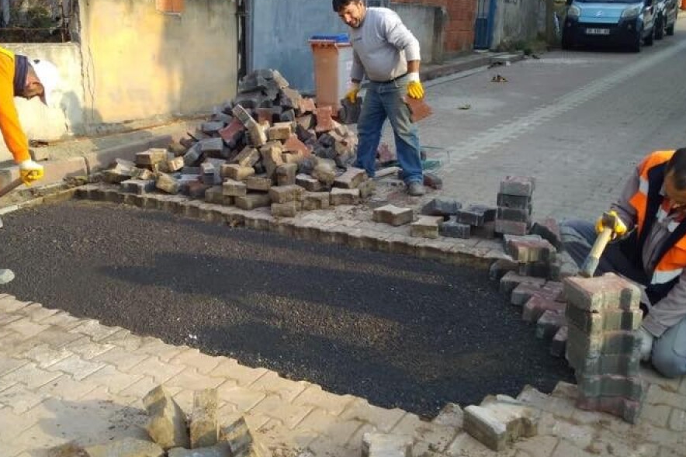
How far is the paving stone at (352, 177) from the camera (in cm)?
621.5
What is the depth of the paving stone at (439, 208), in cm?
550.4
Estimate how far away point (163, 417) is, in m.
2.771
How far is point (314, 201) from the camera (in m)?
5.977
